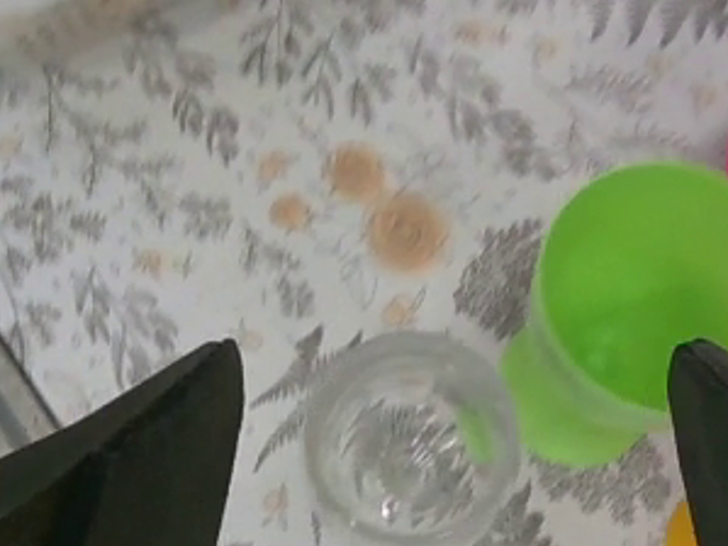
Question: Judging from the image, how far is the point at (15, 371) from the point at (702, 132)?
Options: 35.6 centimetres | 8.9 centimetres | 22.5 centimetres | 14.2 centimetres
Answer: 35.6 centimetres

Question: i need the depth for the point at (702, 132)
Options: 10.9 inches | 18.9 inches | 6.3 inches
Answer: 18.9 inches

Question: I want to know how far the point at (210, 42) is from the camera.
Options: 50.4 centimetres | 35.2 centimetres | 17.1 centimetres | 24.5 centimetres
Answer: 50.4 centimetres

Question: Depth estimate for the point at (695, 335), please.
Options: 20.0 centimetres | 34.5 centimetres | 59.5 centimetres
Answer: 34.5 centimetres

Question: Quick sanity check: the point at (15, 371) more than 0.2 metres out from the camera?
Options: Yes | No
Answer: Yes

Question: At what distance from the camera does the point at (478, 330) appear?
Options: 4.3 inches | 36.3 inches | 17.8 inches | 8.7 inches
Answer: 17.8 inches

